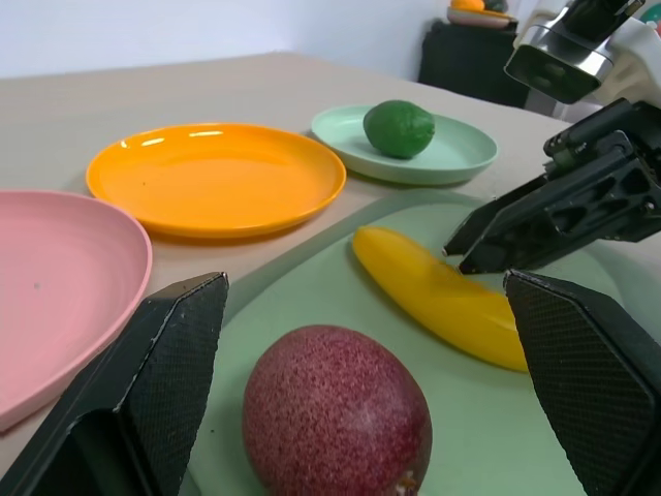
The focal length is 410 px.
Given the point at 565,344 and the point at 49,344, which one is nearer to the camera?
the point at 565,344

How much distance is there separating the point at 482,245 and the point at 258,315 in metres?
0.115

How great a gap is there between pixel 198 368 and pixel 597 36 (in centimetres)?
20.6

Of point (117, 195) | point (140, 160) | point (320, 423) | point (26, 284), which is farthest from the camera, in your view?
point (140, 160)

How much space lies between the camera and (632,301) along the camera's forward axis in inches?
9.80

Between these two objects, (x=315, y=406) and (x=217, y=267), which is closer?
(x=315, y=406)

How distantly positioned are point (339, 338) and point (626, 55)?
17.3 centimetres

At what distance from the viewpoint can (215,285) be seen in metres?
0.097

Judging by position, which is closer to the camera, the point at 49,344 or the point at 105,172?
the point at 49,344

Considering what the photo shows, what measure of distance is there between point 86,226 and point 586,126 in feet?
0.938

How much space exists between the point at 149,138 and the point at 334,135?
0.623 feet

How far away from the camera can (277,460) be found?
11.6cm

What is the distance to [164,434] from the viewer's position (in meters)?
0.066

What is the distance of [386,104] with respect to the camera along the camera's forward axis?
403 mm

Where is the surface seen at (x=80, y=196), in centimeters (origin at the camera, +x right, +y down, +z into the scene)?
(-16.3, -3.4, 26.2)

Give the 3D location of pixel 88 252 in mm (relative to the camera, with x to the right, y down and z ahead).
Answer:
(-145, 2, 241)

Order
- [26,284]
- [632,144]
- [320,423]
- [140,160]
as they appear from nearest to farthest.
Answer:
[320,423], [632,144], [26,284], [140,160]

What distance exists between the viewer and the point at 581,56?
17.7cm

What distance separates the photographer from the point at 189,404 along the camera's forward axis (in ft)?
0.253

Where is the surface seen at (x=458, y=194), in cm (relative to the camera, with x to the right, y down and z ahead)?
(11.4, -4.9, 36.3)

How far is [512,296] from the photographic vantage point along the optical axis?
9.9 centimetres

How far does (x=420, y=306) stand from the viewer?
21.5cm

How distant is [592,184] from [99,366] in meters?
0.176
